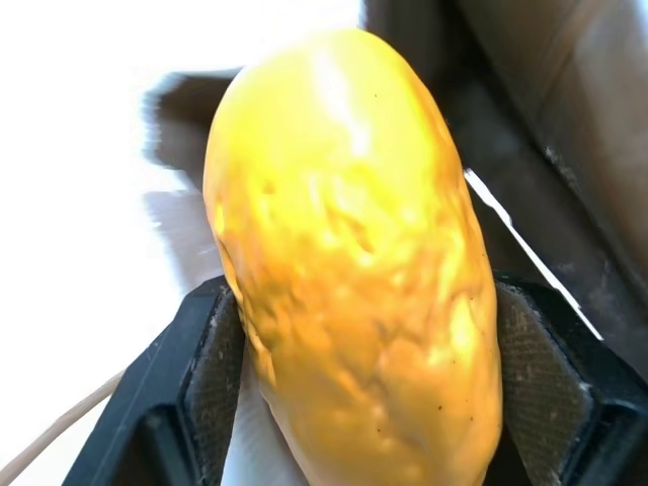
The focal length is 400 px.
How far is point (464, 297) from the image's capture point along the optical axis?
6.5 centimetres

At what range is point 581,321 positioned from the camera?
6.9 cm

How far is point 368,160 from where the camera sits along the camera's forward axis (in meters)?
0.062

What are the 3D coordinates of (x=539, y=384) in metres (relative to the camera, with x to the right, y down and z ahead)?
(0.038, 0.024, 0.068)

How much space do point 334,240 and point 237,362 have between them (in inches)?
1.47

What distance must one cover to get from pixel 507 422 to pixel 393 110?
0.063 metres

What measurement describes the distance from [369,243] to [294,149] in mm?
20

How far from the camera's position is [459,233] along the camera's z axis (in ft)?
0.217

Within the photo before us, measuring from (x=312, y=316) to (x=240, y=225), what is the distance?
0.066ft

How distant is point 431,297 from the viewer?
62 mm

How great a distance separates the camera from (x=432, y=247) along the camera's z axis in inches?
2.45

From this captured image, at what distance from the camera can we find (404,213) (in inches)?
2.40

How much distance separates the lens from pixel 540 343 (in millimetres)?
68

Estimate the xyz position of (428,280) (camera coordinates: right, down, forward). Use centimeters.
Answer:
(1.7, 0.6, 6.2)

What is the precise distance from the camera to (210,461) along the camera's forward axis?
68 mm

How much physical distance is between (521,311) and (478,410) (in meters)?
0.021

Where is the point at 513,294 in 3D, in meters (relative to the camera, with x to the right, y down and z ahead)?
(0.037, 0.010, 0.076)
